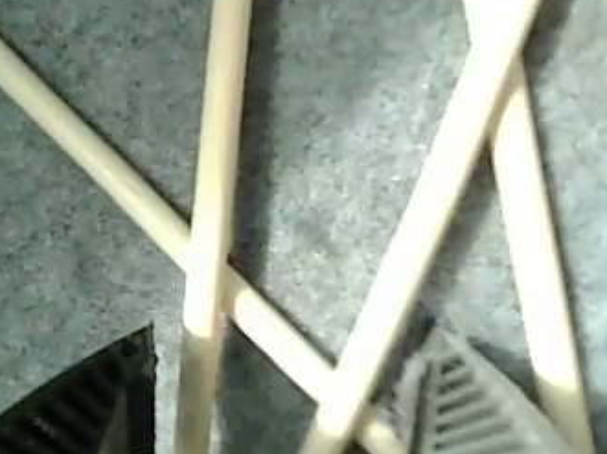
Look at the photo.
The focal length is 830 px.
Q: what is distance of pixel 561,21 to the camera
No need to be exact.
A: Approximately 0.10 metres.
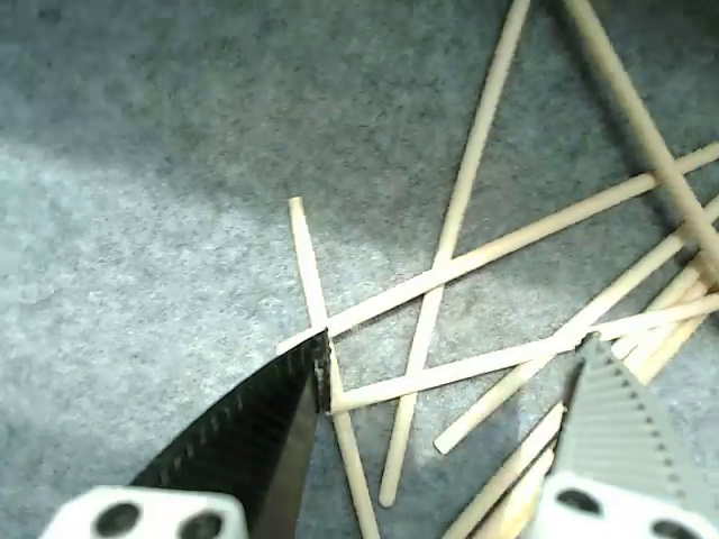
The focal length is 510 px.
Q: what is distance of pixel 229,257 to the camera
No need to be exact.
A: Approximately 0.16 metres.
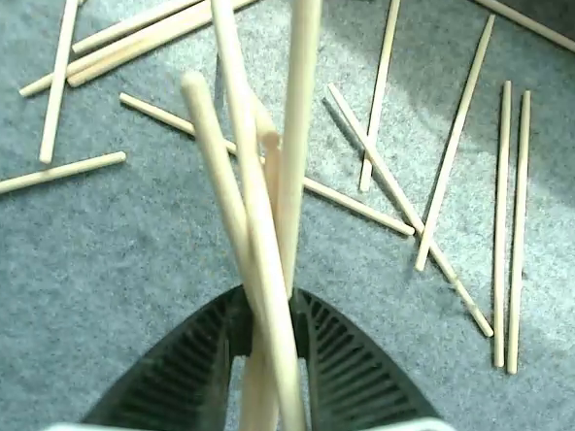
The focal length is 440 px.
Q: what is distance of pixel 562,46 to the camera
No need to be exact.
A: Approximately 0.31 metres.
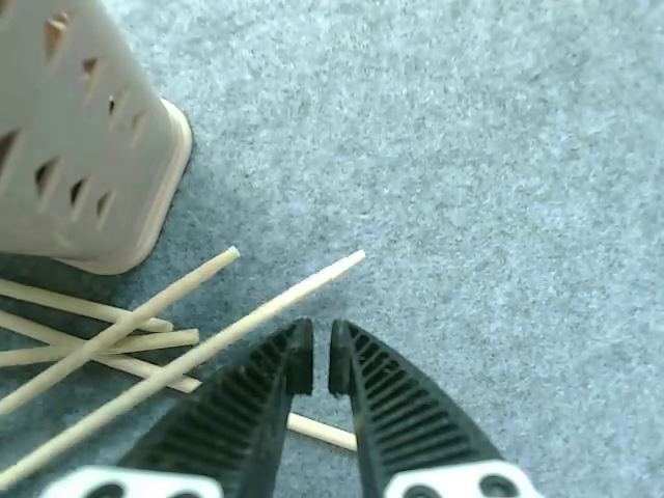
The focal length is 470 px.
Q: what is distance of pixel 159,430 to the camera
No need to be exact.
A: Approximately 0.09 metres.
